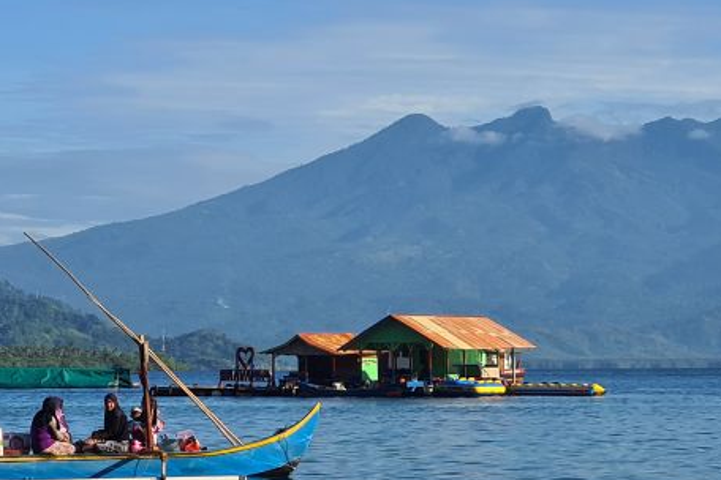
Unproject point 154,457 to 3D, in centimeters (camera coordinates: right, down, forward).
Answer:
(-447, 472, 4086)

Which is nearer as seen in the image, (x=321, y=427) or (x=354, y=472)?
(x=354, y=472)

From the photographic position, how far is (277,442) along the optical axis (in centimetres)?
4338

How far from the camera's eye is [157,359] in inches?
1693

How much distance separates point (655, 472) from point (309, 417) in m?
10.2

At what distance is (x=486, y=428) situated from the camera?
78.3 meters

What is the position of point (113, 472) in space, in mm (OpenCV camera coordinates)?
(-5303, 5000, 40360)

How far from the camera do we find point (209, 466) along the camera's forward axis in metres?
42.0

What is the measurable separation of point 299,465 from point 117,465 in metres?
12.2

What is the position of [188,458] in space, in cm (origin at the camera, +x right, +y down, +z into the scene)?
(-377, 481, 4141)

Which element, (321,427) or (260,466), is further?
(321,427)

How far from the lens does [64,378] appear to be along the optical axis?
1721 inches

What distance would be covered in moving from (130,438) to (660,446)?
27.5 metres

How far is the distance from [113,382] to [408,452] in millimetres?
18695

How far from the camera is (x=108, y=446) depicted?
41.1 m

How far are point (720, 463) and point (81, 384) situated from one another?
19828mm

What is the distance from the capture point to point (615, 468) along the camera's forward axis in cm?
5181

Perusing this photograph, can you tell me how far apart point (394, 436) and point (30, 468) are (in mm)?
32346

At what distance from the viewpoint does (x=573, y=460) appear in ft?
182

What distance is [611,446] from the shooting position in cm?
6429
